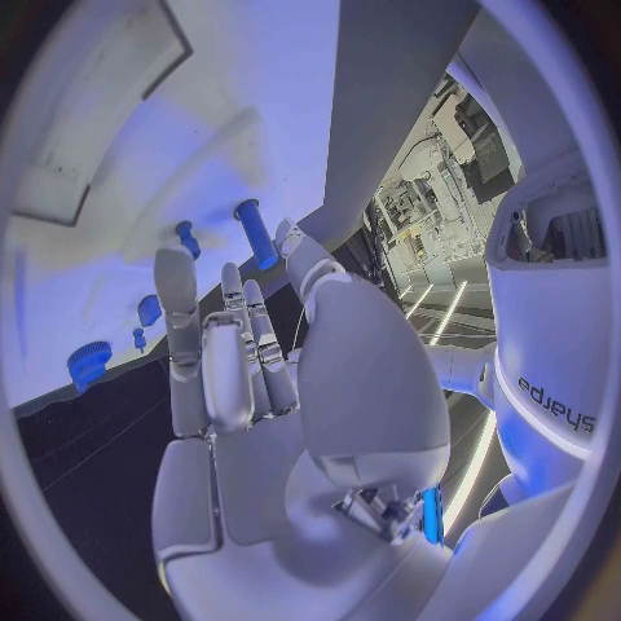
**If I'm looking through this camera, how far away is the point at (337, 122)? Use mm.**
The camera is 105 mm from the point at (337, 122).

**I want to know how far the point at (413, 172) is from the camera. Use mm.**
I'd estimate 1871 mm.

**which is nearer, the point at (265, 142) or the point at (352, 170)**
That's the point at (265, 142).

